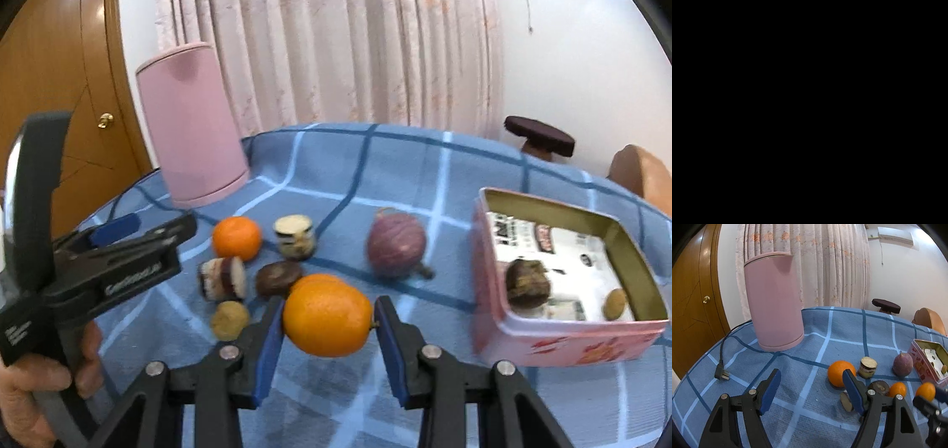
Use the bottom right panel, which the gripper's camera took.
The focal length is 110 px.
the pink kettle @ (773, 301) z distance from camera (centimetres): 19.4
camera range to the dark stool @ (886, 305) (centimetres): 147.3
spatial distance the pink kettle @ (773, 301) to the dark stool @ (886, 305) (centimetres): 199.7
